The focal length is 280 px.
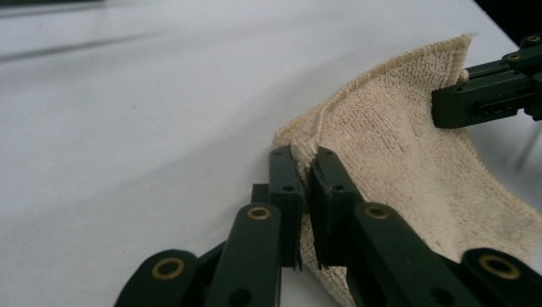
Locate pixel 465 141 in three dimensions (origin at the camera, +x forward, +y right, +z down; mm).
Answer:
(169, 119, -8)

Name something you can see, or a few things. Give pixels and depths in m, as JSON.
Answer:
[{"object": "towel", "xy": [410, 146], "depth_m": 0.156}]

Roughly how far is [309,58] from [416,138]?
0.082m

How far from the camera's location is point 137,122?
118 millimetres

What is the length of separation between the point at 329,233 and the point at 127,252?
0.071m

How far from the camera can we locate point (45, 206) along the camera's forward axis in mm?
94

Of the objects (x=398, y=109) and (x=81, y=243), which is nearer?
(x=81, y=243)

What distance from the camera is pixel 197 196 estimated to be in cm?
11.5

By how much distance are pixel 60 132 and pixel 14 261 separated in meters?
0.046

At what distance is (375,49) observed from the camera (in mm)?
217

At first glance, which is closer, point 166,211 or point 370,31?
point 166,211

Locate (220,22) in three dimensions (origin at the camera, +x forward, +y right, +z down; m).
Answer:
(0.164, -0.030, -0.078)

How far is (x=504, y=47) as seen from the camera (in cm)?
32.9

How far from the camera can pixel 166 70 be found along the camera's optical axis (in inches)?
5.32

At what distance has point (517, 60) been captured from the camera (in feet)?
0.485

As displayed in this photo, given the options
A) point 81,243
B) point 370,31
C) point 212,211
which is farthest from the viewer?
point 370,31

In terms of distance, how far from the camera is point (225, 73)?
0.148 metres

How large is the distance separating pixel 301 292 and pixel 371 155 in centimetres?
7.2
